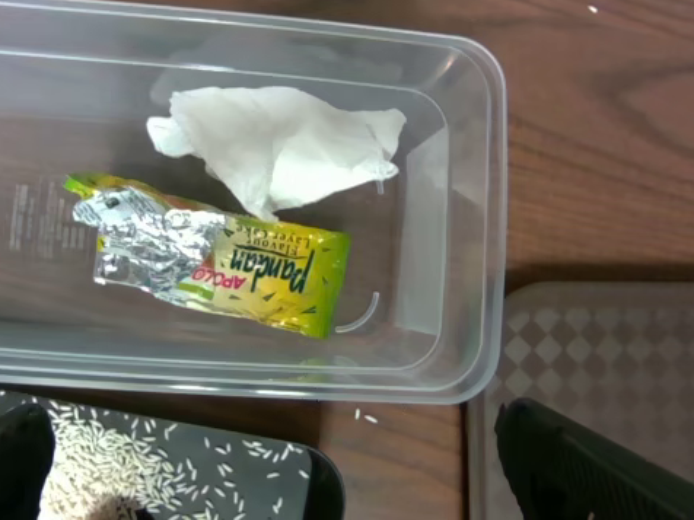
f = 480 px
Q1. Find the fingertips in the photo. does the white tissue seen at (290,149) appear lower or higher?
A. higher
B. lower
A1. A. higher

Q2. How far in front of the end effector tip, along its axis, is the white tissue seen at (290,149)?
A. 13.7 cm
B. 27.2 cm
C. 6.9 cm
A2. A. 13.7 cm

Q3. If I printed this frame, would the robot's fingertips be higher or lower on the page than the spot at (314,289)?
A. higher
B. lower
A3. B. lower

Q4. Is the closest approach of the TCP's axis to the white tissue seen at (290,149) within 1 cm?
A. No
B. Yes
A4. A. No

